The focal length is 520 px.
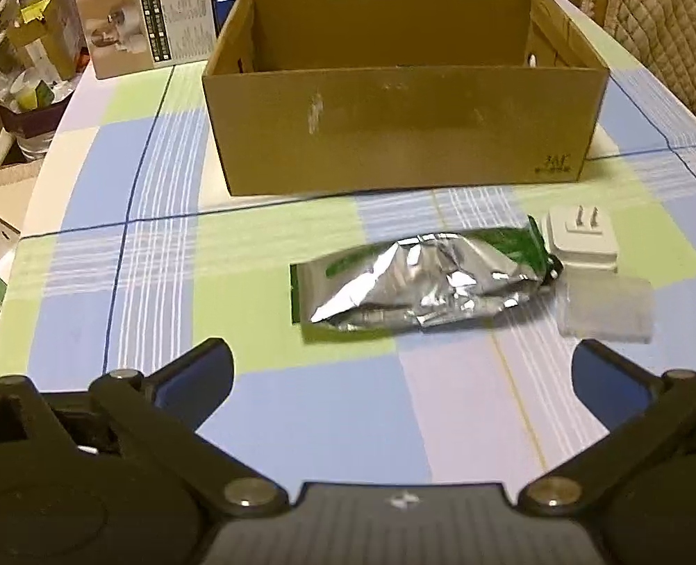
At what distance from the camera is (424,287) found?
36.0 cm

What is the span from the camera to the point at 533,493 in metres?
0.061

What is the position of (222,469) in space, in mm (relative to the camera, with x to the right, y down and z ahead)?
(-18, 27, 70)

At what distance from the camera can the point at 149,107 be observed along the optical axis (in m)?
0.571

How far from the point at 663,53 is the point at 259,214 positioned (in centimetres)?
85.9

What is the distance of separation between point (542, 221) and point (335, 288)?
202 mm

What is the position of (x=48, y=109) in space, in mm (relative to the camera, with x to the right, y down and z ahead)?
(-709, -374, 1016)

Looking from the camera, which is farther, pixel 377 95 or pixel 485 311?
pixel 377 95

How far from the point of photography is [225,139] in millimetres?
418

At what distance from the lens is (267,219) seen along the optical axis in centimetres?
45.5

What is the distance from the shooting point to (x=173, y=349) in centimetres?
37.3

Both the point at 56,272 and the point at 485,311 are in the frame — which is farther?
the point at 56,272

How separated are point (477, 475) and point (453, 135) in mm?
270

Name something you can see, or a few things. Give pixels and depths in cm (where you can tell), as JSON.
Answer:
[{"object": "clear plastic case", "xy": [608, 307]}, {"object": "open cardboard box", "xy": [405, 125], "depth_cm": 40.7}, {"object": "white product box", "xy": [148, 18], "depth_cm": 56.7}, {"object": "white plug adapter", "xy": [583, 240], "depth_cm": 38.3}]

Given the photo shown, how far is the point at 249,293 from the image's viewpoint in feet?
1.332

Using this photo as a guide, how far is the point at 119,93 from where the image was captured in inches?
23.54

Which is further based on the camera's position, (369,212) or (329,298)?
(369,212)

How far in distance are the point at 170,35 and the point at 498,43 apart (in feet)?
1.376
